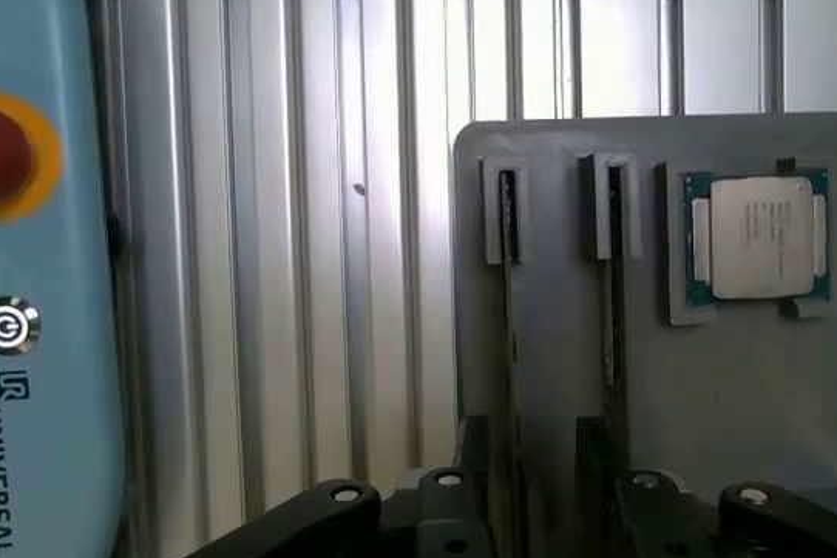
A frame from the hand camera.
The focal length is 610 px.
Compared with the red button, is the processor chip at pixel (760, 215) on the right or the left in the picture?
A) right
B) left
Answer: A
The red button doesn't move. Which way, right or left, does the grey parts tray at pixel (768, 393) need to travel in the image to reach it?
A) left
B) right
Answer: A
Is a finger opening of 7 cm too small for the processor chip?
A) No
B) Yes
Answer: A
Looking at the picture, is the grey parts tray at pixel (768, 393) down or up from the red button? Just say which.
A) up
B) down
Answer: B
